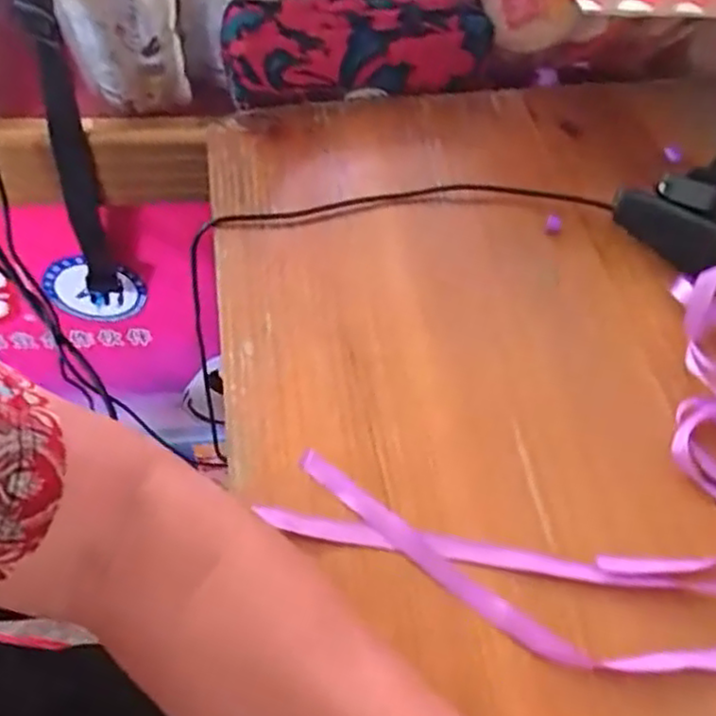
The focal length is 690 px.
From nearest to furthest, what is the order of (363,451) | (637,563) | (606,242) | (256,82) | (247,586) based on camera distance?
(247,586), (637,563), (363,451), (606,242), (256,82)

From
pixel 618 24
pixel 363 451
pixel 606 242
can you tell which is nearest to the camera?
pixel 363 451

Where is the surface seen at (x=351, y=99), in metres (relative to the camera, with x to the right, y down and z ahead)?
(-0.004, -0.178, 0.478)

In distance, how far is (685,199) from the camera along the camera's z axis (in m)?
0.386

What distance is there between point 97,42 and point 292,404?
1.059 ft

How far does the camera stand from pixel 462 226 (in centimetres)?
42.6

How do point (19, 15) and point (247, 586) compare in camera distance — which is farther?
point (19, 15)

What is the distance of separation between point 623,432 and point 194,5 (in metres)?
0.408

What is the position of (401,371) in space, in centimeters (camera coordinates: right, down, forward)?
(2.3, 0.7, 35.9)

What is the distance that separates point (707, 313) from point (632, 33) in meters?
0.268

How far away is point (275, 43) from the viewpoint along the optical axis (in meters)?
0.445

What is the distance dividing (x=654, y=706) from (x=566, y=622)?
4.3cm

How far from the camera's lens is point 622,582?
0.291m

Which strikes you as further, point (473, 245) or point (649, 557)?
point (473, 245)

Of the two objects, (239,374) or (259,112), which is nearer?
(239,374)

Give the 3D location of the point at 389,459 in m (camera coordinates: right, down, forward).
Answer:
(0.015, 0.049, 0.330)

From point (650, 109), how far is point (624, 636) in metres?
0.398

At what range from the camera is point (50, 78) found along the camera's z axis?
0.469 metres

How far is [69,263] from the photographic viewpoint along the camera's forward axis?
2.031 ft

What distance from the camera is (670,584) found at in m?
0.290

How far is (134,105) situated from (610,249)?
37.0 cm

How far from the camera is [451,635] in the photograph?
0.948 ft

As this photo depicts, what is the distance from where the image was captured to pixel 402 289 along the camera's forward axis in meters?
0.398
